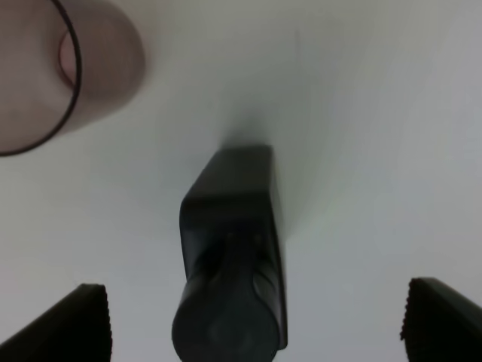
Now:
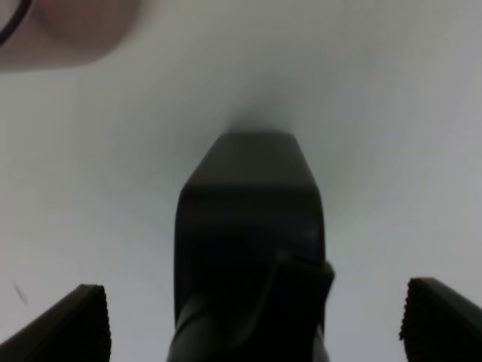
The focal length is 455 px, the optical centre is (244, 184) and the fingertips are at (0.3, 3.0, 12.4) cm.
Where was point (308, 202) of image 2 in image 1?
[263, 200]
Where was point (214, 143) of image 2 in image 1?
[209, 161]
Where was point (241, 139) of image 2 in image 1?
[230, 154]
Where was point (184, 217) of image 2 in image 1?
[185, 220]
